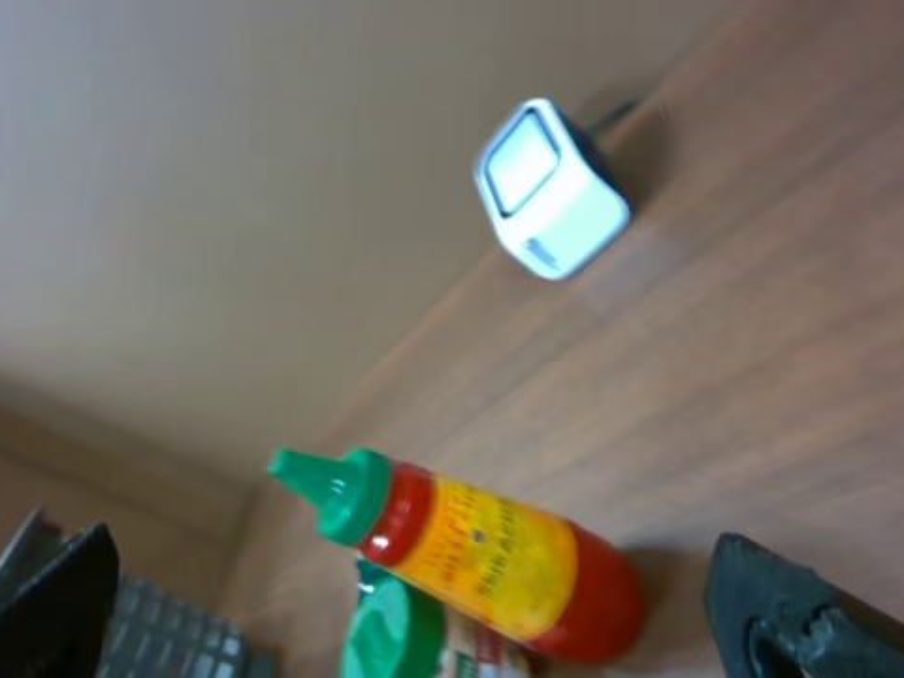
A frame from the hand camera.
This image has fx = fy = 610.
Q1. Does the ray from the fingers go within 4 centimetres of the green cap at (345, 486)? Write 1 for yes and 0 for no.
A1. 0

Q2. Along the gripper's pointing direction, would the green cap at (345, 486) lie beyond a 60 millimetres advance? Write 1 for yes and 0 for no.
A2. 1

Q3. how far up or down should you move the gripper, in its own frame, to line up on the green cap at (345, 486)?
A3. down by 8.3 centimetres

